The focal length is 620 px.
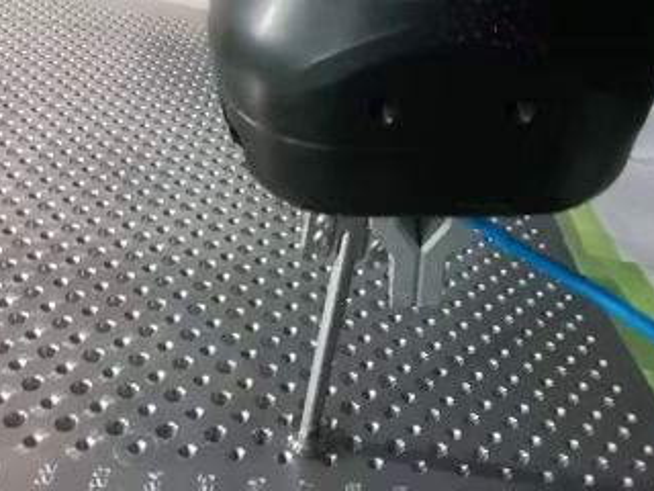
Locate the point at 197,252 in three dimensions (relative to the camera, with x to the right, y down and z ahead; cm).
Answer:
(-7.7, 0.4, 37.7)

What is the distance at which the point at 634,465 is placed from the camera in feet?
0.952

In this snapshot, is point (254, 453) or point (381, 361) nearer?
point (254, 453)

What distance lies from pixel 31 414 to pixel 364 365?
0.501 feet

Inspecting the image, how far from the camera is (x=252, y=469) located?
257 mm

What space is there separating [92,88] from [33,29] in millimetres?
150

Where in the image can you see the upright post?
(325, 346)

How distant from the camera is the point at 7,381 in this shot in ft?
0.910

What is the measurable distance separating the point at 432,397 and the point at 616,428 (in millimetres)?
97

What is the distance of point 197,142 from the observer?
0.496 metres

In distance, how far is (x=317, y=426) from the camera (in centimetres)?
26.4

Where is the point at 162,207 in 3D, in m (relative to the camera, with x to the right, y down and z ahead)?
(-0.106, -0.024, 0.411)

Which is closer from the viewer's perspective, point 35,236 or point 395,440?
point 395,440

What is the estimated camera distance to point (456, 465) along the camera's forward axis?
0.274 m

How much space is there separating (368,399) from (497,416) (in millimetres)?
65

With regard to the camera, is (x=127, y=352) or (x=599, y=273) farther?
(x=599, y=273)

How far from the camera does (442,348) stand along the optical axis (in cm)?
33.8

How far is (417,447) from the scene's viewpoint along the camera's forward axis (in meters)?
0.279
